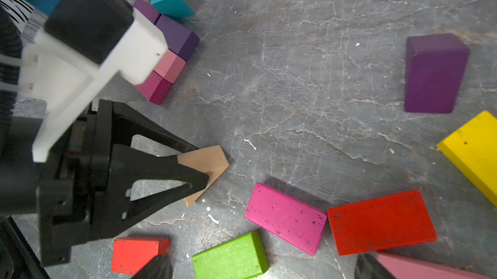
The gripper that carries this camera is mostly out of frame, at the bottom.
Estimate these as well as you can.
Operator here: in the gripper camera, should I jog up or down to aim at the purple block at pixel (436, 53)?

up

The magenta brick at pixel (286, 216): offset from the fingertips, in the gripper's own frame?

1.7 cm to the right, 3.8 cm down, 6.5 cm forward

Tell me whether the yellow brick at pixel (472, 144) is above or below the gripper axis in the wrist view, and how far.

2.3 cm up

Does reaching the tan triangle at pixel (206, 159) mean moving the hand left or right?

left

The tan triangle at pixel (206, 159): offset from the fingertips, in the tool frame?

5.3 cm to the left, 2.1 cm down, 11.3 cm forward

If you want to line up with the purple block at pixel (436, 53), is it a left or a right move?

right

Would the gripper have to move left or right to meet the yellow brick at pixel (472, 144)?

right

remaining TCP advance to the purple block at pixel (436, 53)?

8.7 cm

